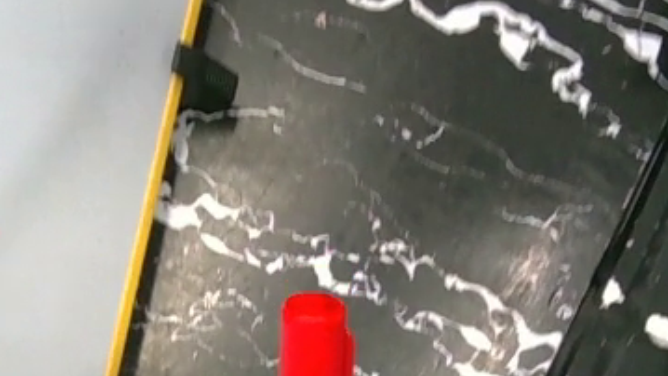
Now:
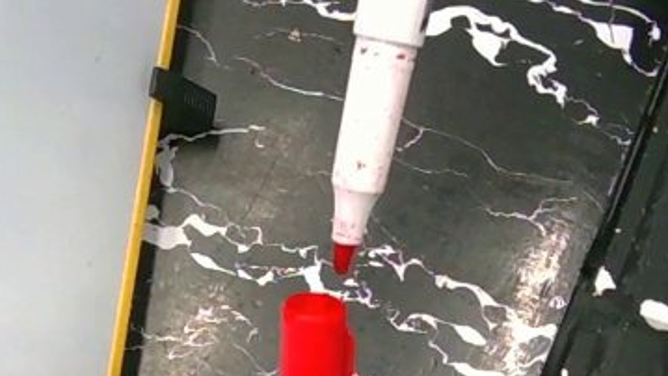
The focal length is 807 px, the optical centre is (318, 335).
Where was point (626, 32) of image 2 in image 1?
[654, 43]
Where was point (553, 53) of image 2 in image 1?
[580, 57]
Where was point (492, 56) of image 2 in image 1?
[518, 57]
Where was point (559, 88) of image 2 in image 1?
[583, 94]
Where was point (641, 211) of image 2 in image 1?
[653, 226]
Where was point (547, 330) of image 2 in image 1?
[553, 338]
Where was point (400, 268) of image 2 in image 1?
[411, 266]
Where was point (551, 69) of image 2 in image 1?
[577, 75]
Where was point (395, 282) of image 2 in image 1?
[404, 279]
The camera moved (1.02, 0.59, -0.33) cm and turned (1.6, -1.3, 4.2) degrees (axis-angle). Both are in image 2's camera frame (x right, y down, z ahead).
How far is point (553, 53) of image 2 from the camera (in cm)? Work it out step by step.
Same point in image 1: (580, 57)
Lens distortion: small
With the camera's turn undone = (580, 57) rotated by (-1.6, 1.3, -4.2) degrees = (577, 61)
Parallax in x = 577 - 553 = 24 px
Pixels from centre = 577 - 318 = 259 px
Depth = (focal length * move right - pixels from centre * move ahead) / parallax = (807 * 1.02 - 259 * (-0.33)) / 24 = (823.14 - (-85.47)) / 24 = 908.61 / 24 = 37.9 cm
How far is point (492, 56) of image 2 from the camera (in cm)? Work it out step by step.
Same point in image 1: (518, 57)
Lens distortion: small
With the camera's turn undone = (518, 57) rotated by (-1.6, 1.3, -4.2) degrees = (515, 66)
Parallax in x = 515 - 492 = 23 px
Pixels from centre = 515 - 318 = 197 px
Depth = (focal length * move right - pixels from centre * move ahead) / parallax = (807 * 1.02 - 197 * (-0.33)) / 23 = (823.14 - (-65.01)) / 23 = 888.15 / 23 = 38.6 cm
